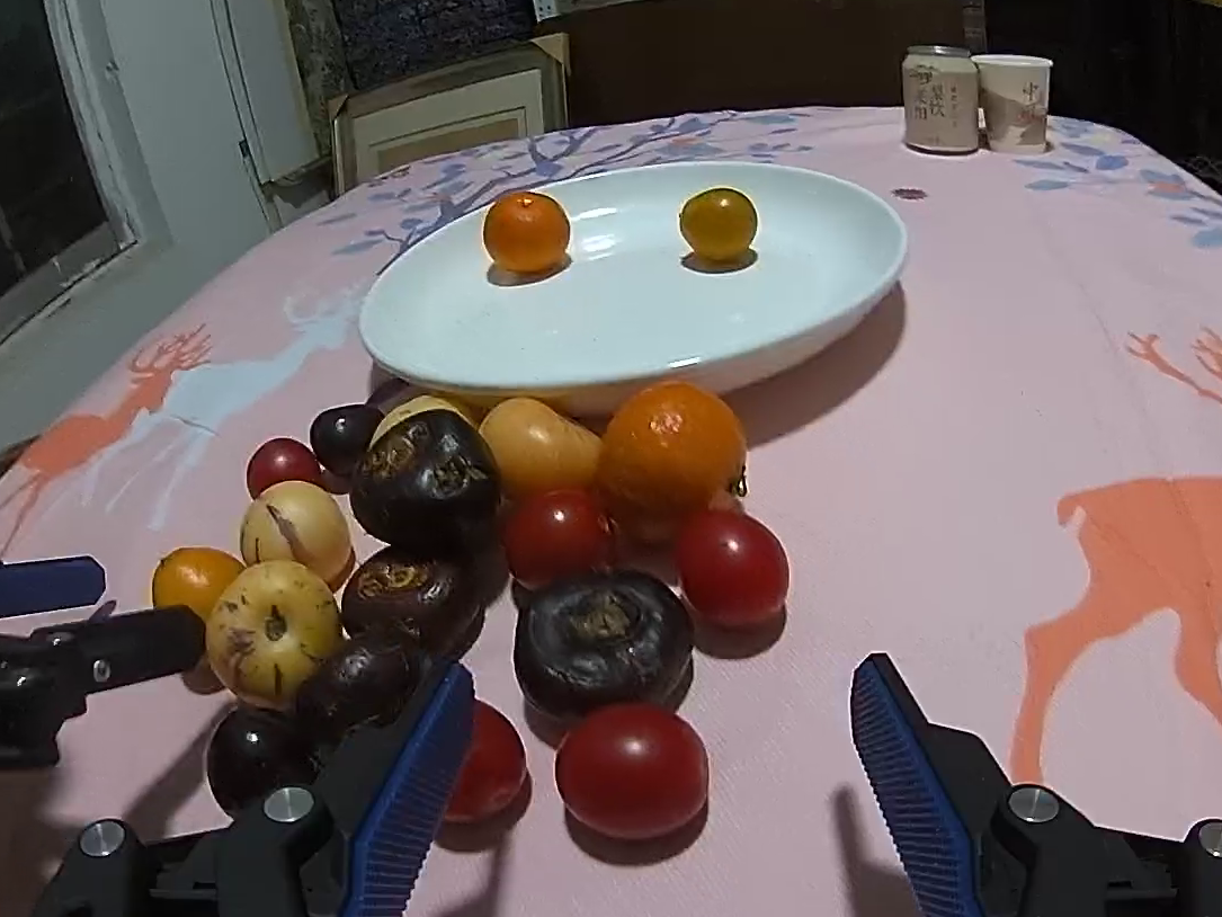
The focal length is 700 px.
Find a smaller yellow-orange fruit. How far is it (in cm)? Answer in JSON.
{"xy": [716, 226], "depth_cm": 32.6}
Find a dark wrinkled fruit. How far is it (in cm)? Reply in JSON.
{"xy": [601, 642], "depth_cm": 15.7}
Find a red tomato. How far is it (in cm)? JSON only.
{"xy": [632, 766], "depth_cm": 12.8}
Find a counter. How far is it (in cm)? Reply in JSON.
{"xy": [1168, 354], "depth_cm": 24.2}
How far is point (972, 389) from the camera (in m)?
0.245
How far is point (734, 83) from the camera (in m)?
1.243
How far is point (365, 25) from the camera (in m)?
1.390
